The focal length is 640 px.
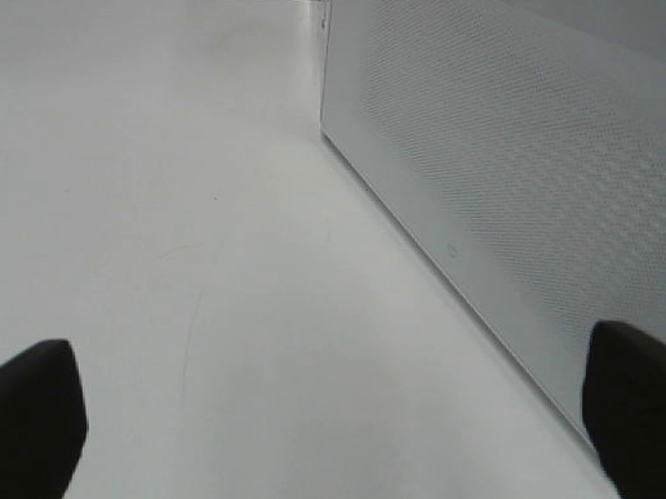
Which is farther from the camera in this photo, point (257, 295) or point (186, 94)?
point (186, 94)

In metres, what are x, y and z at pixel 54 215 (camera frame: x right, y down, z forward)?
(-0.204, -0.025, 0.471)

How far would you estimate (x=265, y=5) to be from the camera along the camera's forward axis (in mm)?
678

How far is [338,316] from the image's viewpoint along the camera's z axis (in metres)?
0.436

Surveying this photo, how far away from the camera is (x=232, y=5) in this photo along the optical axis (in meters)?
0.673

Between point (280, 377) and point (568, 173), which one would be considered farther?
point (280, 377)

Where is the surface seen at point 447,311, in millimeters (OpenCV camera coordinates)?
(80, 43, 445)

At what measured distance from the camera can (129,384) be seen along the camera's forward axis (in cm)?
39.2

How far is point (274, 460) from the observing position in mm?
370

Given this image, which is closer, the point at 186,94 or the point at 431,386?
the point at 431,386

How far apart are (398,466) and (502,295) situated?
12.4 cm

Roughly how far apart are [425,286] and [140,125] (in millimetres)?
279

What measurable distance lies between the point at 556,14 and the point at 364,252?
229 millimetres

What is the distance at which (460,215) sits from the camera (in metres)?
0.413

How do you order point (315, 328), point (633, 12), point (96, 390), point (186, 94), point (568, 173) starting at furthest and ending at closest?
point (186, 94) → point (315, 328) → point (96, 390) → point (568, 173) → point (633, 12)

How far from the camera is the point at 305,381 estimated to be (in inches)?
15.87

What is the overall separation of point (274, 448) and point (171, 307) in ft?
0.394

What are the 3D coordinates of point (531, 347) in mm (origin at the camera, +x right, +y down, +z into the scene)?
(125, 62, 404)

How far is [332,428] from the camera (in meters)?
0.384

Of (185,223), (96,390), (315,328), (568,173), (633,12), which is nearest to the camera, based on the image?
(633,12)

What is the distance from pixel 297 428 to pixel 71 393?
0.278 meters

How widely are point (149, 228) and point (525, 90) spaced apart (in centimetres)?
28.5

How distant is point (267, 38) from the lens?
641mm
